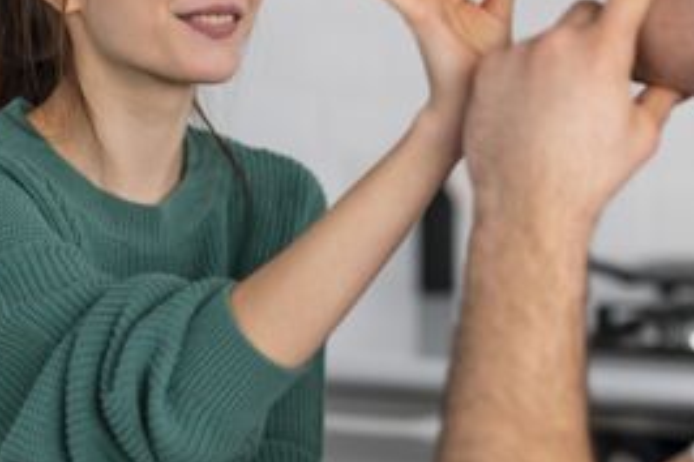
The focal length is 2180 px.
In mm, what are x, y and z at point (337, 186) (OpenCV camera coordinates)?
(-15, -74, 3636)

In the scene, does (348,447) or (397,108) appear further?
(397,108)

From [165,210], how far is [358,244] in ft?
1.21

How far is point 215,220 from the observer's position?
194 centimetres

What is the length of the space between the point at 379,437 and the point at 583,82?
159cm

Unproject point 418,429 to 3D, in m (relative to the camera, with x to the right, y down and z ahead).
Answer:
(0.10, 0.27, 2.93)

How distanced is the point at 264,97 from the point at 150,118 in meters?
1.79

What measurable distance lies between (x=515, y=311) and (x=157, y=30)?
57 cm

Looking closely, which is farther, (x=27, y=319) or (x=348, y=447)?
(x=348, y=447)

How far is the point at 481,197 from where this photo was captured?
1.43 meters

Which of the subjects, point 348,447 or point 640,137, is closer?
point 640,137

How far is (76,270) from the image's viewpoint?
5.57 feet

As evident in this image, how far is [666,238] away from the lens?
11.3 feet

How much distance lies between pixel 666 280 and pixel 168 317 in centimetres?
163

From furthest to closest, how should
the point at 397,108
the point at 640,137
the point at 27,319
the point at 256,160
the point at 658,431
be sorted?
the point at 397,108
the point at 658,431
the point at 256,160
the point at 27,319
the point at 640,137

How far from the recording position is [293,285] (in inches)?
62.0

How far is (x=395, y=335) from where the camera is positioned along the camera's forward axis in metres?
3.17

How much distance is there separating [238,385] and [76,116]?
1.33ft

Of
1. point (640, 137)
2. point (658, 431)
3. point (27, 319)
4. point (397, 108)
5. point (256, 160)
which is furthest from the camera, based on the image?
point (397, 108)

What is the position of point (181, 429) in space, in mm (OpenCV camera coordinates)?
(-120, 144, 1593)

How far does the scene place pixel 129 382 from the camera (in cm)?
160

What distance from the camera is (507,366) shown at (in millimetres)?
1358

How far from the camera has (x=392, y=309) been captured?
132 inches
